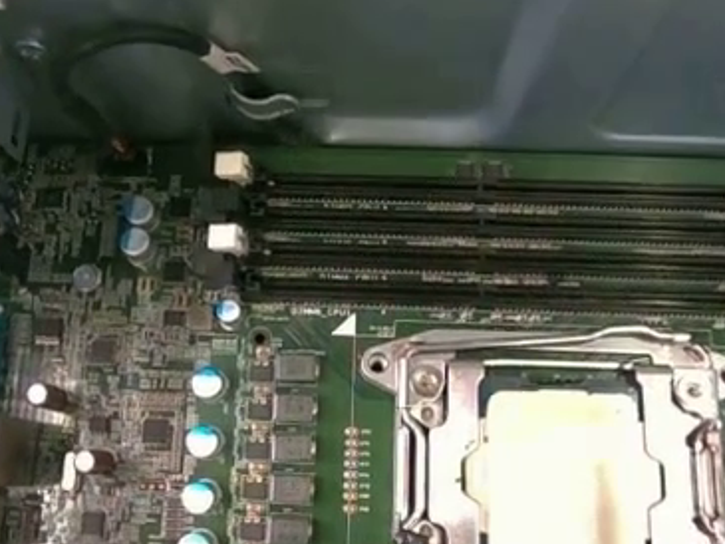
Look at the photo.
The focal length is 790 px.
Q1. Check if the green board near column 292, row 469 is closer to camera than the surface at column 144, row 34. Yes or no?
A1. No

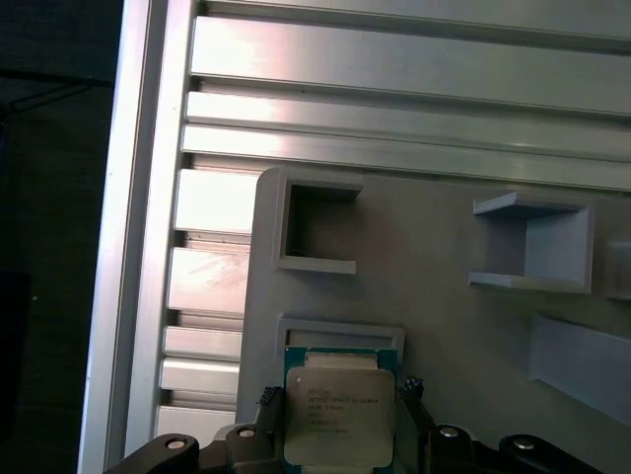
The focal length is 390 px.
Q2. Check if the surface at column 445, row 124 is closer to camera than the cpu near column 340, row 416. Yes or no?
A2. No

